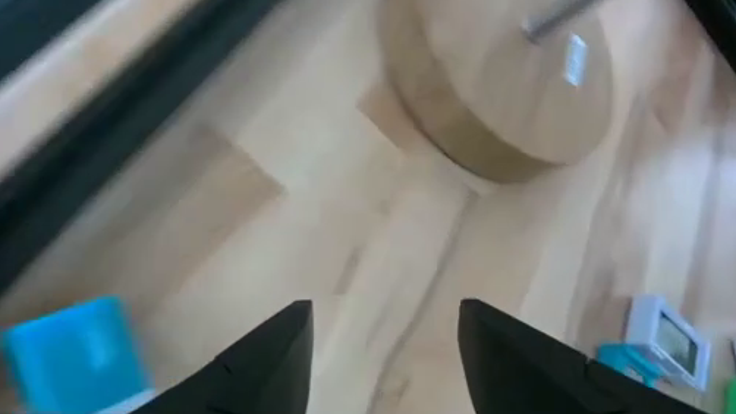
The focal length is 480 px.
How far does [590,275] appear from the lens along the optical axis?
0.922 feet

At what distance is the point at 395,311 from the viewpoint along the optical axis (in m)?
0.203

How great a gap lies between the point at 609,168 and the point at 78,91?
0.984 feet

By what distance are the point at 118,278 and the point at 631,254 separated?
0.295m

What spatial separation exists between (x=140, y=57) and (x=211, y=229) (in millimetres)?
62

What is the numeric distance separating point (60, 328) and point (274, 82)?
0.405 feet

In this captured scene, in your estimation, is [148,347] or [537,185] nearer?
[148,347]

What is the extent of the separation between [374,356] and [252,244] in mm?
68

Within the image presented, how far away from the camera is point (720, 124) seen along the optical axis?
0.421 metres

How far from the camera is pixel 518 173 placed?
0.244 metres

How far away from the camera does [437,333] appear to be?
0.697 ft

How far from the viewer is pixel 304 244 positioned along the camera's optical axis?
0.617 ft

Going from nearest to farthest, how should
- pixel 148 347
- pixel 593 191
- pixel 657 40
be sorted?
pixel 148 347 < pixel 593 191 < pixel 657 40

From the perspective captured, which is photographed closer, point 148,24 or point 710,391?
point 148,24

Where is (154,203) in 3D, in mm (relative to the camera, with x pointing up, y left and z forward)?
(1, 74, 162)

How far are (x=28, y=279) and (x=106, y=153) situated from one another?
0.044 metres

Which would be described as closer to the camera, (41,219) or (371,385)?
(41,219)

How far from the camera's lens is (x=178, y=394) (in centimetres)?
6.1

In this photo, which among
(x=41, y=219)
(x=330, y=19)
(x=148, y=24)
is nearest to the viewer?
(x=41, y=219)

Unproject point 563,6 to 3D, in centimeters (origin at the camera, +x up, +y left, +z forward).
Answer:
(9.3, -9.1, 22.9)

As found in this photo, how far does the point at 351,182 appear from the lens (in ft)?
0.680

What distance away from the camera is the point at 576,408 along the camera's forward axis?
61 mm

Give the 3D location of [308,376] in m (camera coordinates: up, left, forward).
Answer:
(-0.034, 0.012, 0.094)
